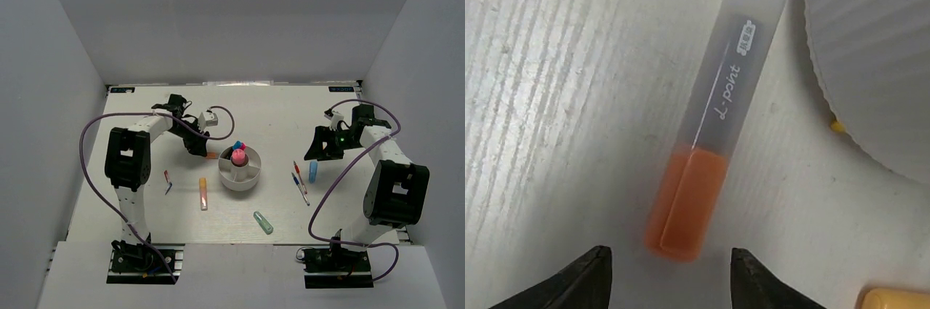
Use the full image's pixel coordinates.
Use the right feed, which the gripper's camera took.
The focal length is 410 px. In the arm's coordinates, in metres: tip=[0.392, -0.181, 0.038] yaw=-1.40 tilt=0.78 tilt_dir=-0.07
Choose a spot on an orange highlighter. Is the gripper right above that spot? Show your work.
Orange highlighter: at (708, 128)
Spot straight below the gripper: (662, 248)
Gap right in the picture ≈ 0.019 m
Gap up in the picture ≈ 0.046 m
Picture right, in the arm's axes = (cos(yaw), sin(yaw)) = (cos(-1.40), sin(-1.40)) = (0.170, -0.985)
Picture up, in the arm's axes = (-sin(yaw), cos(yaw)) = (0.985, 0.170)
Move = gap right × picture right + gap up × picture up = 0.019 × (0.170, -0.985) + 0.046 × (0.985, 0.170) = (0.049, -0.011) m
Target = tip + move = (0.392, -0.181) + (0.049, -0.011) = (0.441, -0.192) m
Distance to move = √(0.049² + (-0.011)²) = 0.050 m
Lined up (within 0.02 m)? 0.050 ≥ 0.02, so no
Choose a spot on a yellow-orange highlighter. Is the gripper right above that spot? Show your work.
Yellow-orange highlighter: at (924, 307)
Spot straight below the gripper: (662, 248)
Gap right in the picture ≈ 0.126 m
Gap up in the picture ≈ -0.036 m
Picture right, in the arm's axes = (cos(yaw), sin(yaw)) = (cos(-1.40), sin(-1.40)) = (0.170, -0.985)
Picture up, in the arm's axes = (-sin(yaw), cos(yaw)) = (0.985, 0.170)
Move = gap right × picture right + gap up × picture up = 0.126 × (0.170, -0.985) + (-0.036) × (0.985, 0.170) = (-0.014, -0.130) m
Target = tip + move = (0.392, -0.181) + (-0.014, -0.130) = (0.378, -0.311) m
Distance to move = √((-0.014)² + (-0.130)²) = 0.131 m
Lined up (within 0.02 m)? 0.131 ≥ 0.02, so no
